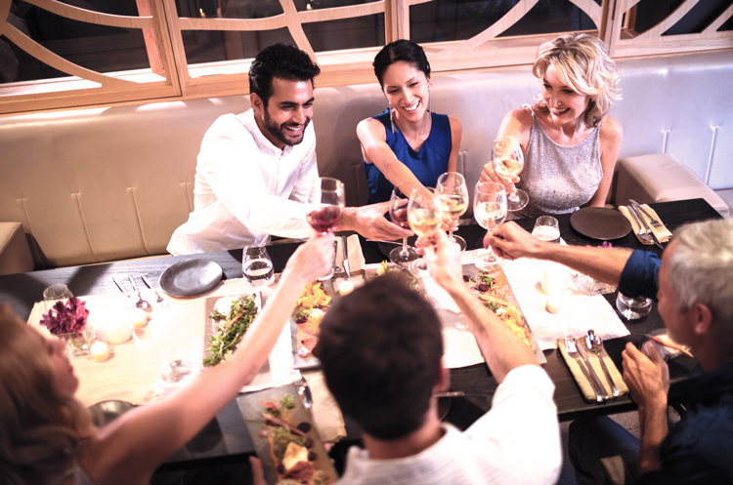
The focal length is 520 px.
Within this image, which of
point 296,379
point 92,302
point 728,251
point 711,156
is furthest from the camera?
point 711,156

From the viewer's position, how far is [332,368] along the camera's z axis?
0.86 m

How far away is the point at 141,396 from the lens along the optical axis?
4.46 ft

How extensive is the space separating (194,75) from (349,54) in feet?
2.94

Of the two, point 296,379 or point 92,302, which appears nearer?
point 296,379

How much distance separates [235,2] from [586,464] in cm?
616

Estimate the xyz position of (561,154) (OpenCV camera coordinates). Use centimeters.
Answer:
(91, -41, 243)

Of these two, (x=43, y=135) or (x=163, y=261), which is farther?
(x=43, y=135)

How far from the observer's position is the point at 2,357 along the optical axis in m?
0.95

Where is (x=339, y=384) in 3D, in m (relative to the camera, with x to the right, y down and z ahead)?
(-0.04, 0.24, 0.86)

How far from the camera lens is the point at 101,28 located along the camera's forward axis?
6.45 m

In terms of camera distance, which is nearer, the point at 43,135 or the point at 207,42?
the point at 43,135

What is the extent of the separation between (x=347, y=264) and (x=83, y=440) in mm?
934

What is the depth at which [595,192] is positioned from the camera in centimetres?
254

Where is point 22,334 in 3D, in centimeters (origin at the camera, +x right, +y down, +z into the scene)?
(-66, 18, 100)

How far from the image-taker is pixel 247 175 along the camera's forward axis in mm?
2162

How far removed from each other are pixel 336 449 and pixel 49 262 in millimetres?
2489

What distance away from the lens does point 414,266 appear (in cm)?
175

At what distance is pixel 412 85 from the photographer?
7.75ft

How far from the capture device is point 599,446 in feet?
5.18

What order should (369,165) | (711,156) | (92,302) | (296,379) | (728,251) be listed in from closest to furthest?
(728,251)
(296,379)
(92,302)
(369,165)
(711,156)

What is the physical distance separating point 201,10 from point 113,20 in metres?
3.29

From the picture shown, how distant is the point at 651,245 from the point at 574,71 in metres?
0.79
